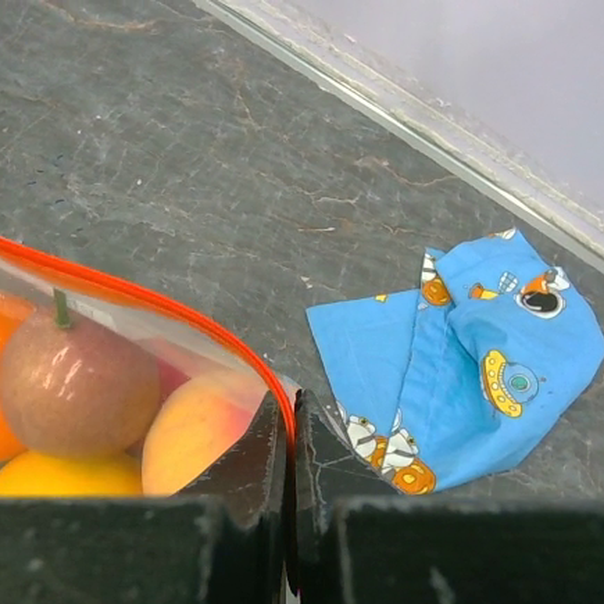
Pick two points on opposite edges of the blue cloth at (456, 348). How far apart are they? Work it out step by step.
Physical size ≈ 17.1 cm
Edge pixels: (421, 278), (516, 464)
Size in the image = √((516 − 421)² + (464 − 278)²) = 209 px
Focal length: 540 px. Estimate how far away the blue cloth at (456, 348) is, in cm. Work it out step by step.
Distance from the camera = focal length × physical size / size in the image = 540 × 17.1 / 209 = 44.2 cm
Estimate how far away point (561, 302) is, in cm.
44.8
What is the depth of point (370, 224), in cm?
49.1
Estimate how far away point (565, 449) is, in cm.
43.4
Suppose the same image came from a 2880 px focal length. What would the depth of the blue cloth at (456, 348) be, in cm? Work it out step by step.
Distance from the camera = focal length × physical size / size in the image = 2880 × 17.1 / 209 = 235.6 cm
